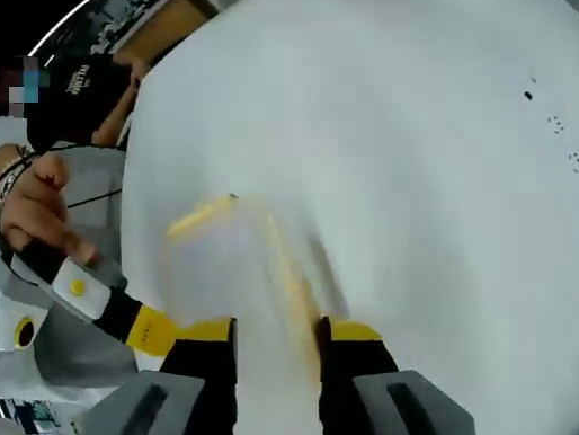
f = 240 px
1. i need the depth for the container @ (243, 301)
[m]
0.208 meters
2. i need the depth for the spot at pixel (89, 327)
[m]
0.239 meters
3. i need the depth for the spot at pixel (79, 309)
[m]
0.120 meters
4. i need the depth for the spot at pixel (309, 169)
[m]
0.212 meters
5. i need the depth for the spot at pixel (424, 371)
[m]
0.134 meters
